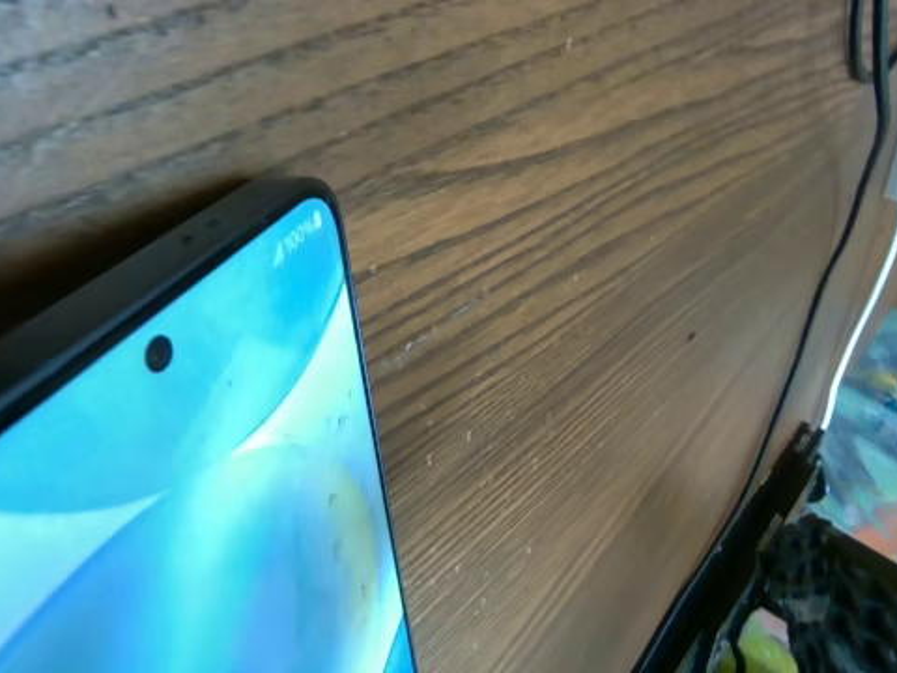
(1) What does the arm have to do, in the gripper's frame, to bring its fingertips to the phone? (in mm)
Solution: 33 millimeters to the left / 30 millimeters up / 25 millimeters back
